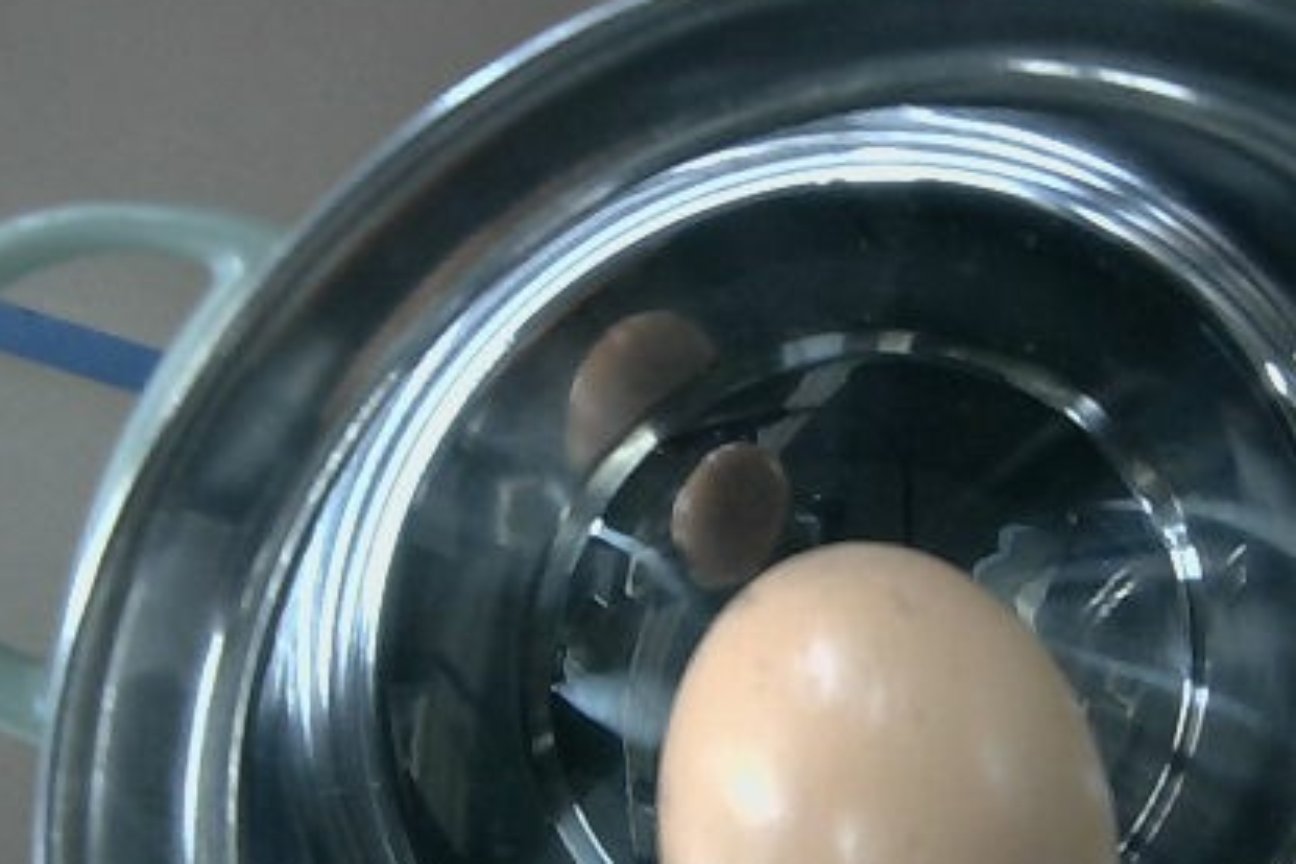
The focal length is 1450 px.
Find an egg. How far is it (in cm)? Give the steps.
Location: (884, 796)
Edge pixels: (658, 853), (1116, 853)
Size in the image = 1116 − 658 = 458 px
Physical size ≈ 4.3 cm
Depth = focal length × physical size / size in the image = 1450 × 4.3 / 458 = 13.6 cm
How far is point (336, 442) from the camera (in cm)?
16.7
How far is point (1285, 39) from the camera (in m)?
0.159
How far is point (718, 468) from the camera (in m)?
0.261
